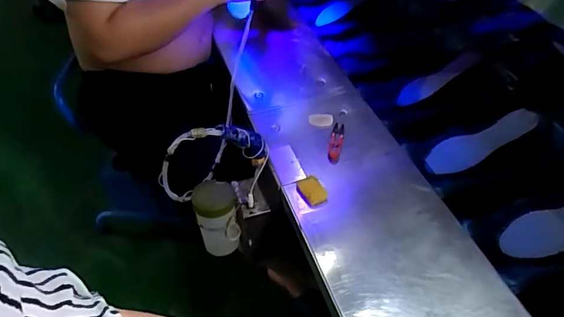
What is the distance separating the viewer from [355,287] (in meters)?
0.584

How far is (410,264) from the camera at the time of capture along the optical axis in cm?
61.0

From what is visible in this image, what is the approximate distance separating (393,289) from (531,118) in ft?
1.501

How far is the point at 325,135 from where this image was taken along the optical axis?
798mm

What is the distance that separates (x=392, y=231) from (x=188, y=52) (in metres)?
0.613

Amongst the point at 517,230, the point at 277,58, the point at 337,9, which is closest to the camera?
the point at 517,230

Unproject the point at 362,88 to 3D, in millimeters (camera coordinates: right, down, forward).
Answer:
(191, -166, 1015)

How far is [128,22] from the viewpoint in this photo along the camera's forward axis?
817 millimetres

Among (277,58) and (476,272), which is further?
(277,58)

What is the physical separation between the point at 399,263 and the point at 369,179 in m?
0.163

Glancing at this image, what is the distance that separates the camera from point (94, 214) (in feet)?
4.787

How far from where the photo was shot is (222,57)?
40.06 inches

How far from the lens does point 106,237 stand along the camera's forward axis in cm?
146.5

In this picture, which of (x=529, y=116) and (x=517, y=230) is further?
(x=529, y=116)

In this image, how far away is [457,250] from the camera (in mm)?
630

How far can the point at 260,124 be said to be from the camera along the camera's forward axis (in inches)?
32.53

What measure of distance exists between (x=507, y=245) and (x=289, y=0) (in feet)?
3.038

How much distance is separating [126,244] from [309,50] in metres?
0.911

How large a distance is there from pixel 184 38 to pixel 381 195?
537 millimetres

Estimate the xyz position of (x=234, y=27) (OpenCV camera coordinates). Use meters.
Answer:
(-0.117, -0.323, 1.052)

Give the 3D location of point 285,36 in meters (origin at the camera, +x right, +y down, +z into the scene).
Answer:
(0.009, -0.289, 1.013)

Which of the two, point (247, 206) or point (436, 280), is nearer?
point (436, 280)

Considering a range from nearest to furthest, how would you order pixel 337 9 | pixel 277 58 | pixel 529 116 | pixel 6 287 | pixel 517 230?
pixel 6 287 → pixel 517 230 → pixel 529 116 → pixel 277 58 → pixel 337 9
